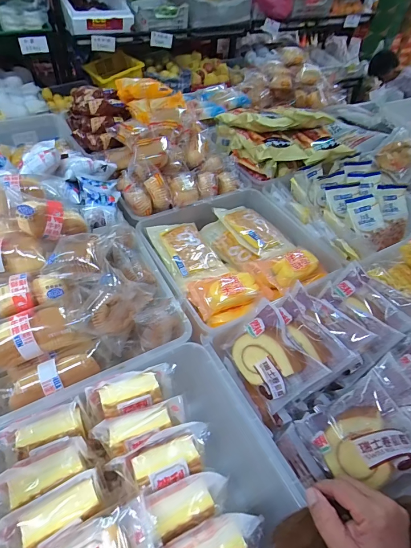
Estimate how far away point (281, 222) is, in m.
0.543
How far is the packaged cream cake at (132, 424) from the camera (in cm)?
38.8
